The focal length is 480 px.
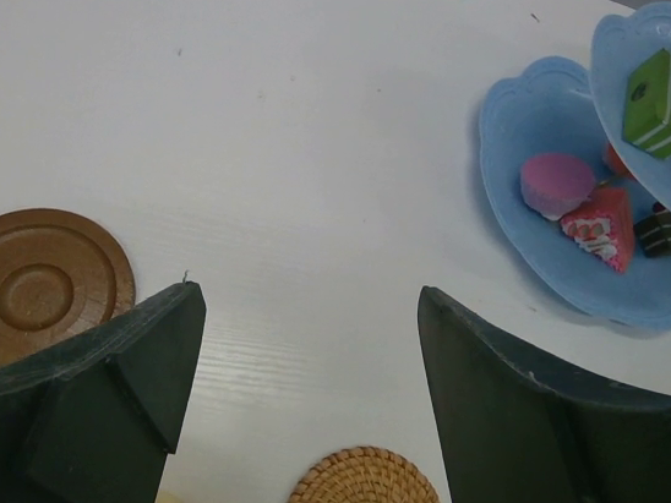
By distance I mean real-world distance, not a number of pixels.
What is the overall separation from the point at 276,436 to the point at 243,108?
239mm

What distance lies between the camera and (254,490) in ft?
0.928

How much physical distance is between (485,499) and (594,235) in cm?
35.4

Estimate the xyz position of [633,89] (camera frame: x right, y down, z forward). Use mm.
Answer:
(205, -111, 329)

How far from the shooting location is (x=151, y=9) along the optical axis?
0.375 meters

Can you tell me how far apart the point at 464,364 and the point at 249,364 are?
228mm

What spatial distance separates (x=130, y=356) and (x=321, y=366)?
0.770 ft

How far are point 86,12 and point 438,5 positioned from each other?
0.322m

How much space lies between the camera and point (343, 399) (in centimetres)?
31.5

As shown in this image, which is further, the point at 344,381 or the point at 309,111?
the point at 309,111

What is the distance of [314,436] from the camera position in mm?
303

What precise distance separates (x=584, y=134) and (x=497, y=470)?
45.2cm

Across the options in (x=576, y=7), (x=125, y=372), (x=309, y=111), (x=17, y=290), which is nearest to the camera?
(x=125, y=372)

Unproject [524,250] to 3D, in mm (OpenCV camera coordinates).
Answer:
(148, -1, 378)

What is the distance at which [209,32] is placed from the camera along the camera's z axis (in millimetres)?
383

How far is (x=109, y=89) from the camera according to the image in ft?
1.120

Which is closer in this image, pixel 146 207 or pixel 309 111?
pixel 146 207

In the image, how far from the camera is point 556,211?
1.264 ft

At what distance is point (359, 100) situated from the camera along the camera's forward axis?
40.2 centimetres

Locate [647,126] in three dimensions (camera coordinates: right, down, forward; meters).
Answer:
(0.199, -0.080, 0.305)

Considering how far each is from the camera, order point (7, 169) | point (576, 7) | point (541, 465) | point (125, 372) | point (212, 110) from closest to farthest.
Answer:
point (541, 465) < point (125, 372) < point (7, 169) < point (212, 110) < point (576, 7)

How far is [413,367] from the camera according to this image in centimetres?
33.6
